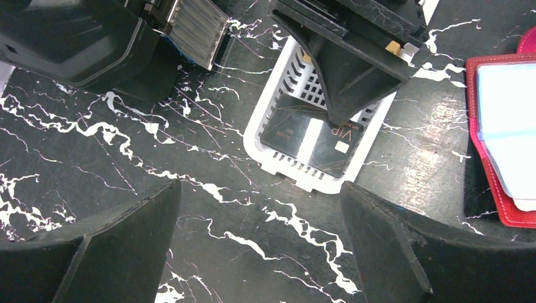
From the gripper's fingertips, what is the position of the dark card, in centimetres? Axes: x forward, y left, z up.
11.5, -3.9, 3.7
